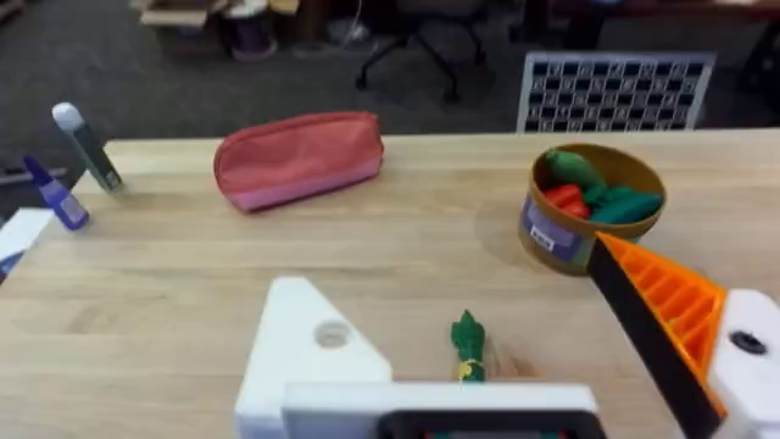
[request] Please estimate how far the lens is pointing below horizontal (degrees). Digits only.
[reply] 45
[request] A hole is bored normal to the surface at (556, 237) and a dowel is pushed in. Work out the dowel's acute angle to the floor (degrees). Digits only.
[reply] 5
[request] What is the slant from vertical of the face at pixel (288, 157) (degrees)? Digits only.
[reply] 33
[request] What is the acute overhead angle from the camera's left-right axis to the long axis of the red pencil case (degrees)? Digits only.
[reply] 20
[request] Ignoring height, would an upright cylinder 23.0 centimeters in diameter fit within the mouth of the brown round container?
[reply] No.
